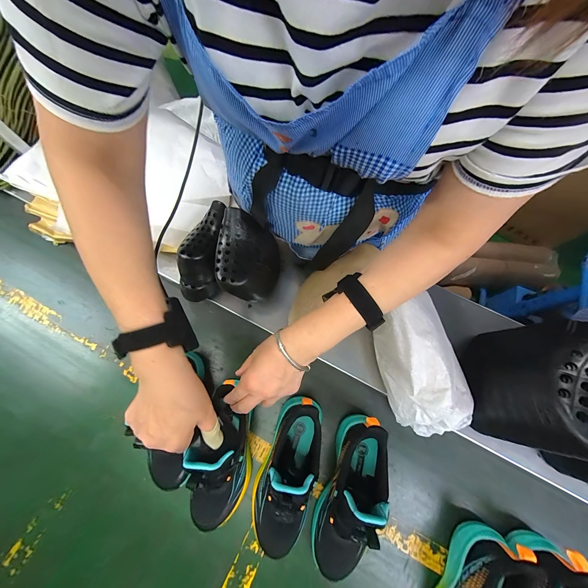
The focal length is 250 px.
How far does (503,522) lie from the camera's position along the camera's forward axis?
0.413 metres

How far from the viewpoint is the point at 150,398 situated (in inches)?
10.04

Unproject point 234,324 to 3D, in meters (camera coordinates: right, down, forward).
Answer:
(-0.116, 0.059, 0.494)

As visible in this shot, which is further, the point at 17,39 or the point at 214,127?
the point at 214,127

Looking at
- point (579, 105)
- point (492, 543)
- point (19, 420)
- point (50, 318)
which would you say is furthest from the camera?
point (50, 318)

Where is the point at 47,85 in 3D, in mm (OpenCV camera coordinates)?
(-168, -142, 173)

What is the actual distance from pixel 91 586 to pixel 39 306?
1.531 feet

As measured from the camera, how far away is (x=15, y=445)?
418 mm

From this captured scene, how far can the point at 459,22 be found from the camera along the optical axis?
128mm

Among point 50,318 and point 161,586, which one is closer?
point 161,586

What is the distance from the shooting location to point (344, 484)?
1.084 ft

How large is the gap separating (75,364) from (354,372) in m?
0.502

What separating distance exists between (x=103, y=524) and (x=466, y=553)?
1.751ft

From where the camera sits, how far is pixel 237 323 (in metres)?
0.493

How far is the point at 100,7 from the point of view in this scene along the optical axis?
166mm

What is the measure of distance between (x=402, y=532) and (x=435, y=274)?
404mm

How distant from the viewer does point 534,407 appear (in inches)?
12.15

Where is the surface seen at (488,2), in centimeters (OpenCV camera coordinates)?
(9.1, -13.7, 12.0)

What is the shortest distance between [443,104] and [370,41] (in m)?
0.056

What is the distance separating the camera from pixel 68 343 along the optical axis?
1.549 ft

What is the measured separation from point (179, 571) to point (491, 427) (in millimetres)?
498

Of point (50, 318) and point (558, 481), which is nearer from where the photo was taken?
point (558, 481)

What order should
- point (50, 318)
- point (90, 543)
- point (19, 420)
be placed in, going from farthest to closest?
point (50, 318) > point (19, 420) > point (90, 543)
